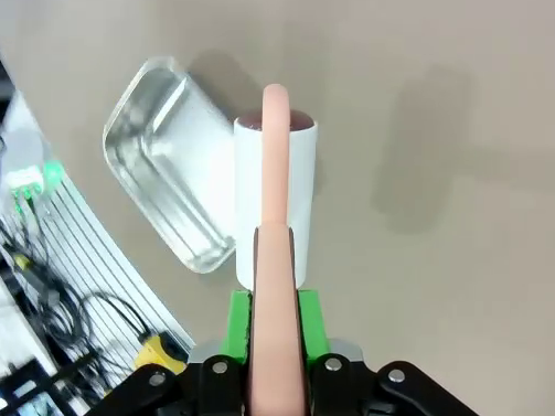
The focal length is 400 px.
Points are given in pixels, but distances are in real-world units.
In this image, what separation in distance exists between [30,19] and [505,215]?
0.69m

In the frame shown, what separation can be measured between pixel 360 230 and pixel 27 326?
914 millimetres

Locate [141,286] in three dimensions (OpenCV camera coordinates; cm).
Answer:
(-24.8, 14.2, 69.3)

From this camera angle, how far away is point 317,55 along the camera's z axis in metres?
0.35

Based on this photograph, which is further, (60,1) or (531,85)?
(60,1)

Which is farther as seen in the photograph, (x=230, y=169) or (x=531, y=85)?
(x=230, y=169)

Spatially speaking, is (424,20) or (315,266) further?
(315,266)

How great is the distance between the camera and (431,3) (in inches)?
11.76

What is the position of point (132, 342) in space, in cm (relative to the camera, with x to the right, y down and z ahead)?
(-29.1, 26.8, 73.7)

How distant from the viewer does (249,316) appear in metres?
0.14

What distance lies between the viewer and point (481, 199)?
31.4cm

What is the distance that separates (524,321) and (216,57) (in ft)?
1.30

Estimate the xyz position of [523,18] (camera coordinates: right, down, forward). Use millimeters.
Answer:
(209, -164, 269)

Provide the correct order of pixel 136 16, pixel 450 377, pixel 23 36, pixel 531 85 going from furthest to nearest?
pixel 23 36 > pixel 136 16 > pixel 450 377 > pixel 531 85

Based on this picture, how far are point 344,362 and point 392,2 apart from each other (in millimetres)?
313

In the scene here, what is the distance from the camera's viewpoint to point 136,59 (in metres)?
0.43

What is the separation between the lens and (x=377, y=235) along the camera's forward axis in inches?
14.04

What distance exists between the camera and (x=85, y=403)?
2.710 ft

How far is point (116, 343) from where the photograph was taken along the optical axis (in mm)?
761

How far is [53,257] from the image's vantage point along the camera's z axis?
79.7cm

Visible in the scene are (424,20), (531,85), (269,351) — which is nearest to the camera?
(269,351)

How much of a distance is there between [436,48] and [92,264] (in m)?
0.71

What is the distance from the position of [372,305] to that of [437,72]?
8.76 inches
